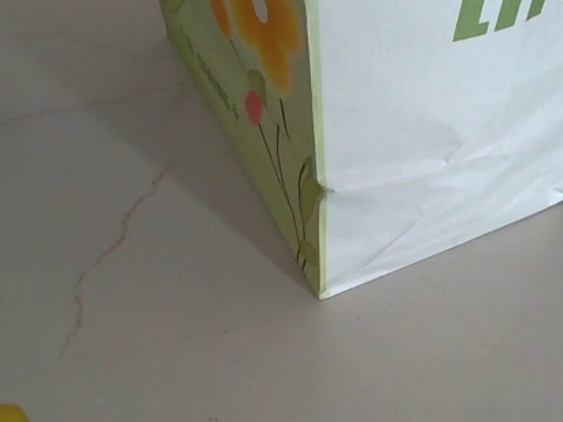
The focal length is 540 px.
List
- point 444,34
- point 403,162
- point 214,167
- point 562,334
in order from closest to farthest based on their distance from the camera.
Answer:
point 444,34 → point 403,162 → point 562,334 → point 214,167

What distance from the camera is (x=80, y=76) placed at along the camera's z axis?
0.302 metres

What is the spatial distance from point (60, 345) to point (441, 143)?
0.458 feet

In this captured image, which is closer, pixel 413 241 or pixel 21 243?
pixel 413 241

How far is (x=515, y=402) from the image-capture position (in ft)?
0.517

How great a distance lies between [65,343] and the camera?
182 millimetres

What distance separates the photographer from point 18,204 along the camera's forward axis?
0.760 ft

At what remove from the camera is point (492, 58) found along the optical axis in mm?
136

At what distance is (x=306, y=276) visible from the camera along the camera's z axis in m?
0.194

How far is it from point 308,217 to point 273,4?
0.212ft

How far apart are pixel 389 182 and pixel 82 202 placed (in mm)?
138

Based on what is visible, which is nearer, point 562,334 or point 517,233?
point 562,334

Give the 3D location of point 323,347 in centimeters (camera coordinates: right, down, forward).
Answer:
(1.4, 4.5, 17.5)

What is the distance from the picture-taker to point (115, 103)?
280mm

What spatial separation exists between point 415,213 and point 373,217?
1.6 centimetres

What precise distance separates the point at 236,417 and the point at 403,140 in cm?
9.5

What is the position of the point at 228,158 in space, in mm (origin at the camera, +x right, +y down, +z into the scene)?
(-24, -23, 244)

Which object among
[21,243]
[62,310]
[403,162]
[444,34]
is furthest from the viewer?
[21,243]

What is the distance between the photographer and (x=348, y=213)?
15.8 centimetres

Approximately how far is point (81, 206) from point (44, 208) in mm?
16

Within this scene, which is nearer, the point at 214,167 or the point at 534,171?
the point at 534,171

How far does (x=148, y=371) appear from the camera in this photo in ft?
0.567

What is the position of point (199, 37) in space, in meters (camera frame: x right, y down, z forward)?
(-0.034, -0.071, 0.224)
